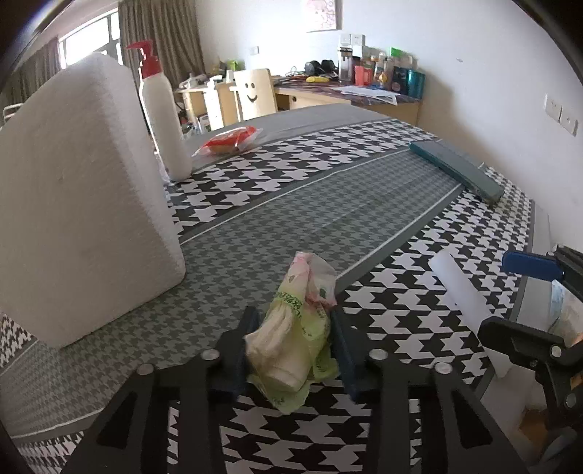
> Can you estimate how far the spot at (366, 193) is from the spot at (270, 181) (centimeters)? Round it.
approx. 10 centimetres
> Identify the one closer to the camera: the spot at (467, 148) or the spot at (180, 163).
the spot at (180, 163)
> the depth at the spot at (310, 353) (centimeters)? Round it.
approx. 9 centimetres
> Determine whether the spot at (366, 193) is positioned at a distance of less than 36 centimetres from the camera. (Y/N)
Y
> Which object lies further away from the lens, the spot at (171, 181) or the spot at (308, 311)?
the spot at (171, 181)
